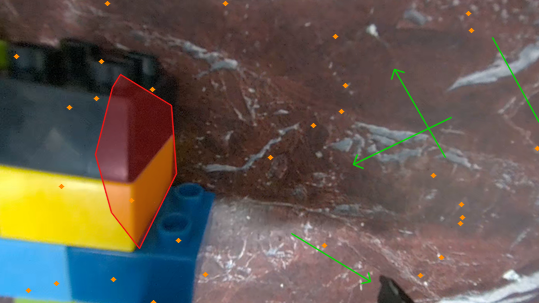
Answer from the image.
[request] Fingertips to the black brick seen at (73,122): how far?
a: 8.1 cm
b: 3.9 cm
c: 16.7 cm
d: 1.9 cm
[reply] a
